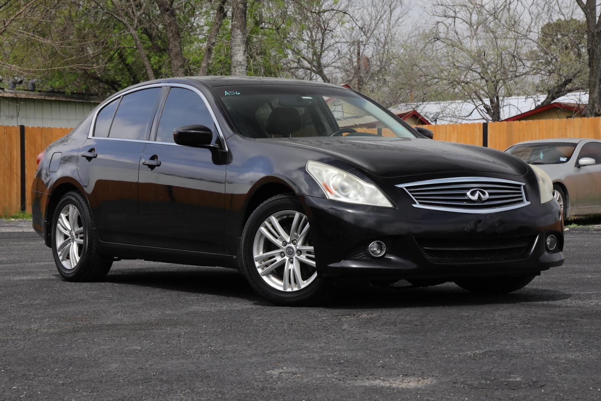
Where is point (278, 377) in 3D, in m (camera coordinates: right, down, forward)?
(-0.10, 0.77, 3.83)

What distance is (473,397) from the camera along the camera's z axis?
3.46 meters

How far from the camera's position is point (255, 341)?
4.61 m

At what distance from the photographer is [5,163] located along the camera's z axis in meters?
19.3

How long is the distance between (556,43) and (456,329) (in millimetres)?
36289

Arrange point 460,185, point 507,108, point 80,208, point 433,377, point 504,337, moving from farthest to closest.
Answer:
point 507,108, point 80,208, point 460,185, point 504,337, point 433,377

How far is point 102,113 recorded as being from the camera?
799 cm

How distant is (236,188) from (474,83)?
3693cm

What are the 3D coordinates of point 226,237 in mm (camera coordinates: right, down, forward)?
(-521, 258, 6180)

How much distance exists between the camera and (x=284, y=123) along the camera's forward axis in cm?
658

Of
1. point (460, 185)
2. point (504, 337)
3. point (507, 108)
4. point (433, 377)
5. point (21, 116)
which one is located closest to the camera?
point (433, 377)

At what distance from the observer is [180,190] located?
6.50 metres

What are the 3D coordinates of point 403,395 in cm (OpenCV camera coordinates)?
(41, 77, 350)

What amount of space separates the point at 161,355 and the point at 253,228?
66.0 inches

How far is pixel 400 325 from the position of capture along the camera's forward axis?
4.99 m

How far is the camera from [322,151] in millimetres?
5742

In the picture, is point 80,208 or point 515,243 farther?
point 80,208

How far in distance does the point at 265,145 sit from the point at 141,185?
1.33 m

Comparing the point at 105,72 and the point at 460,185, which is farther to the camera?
the point at 105,72

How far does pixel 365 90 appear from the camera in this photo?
55.0 meters

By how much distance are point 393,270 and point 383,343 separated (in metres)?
0.99

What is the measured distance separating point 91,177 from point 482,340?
4109mm
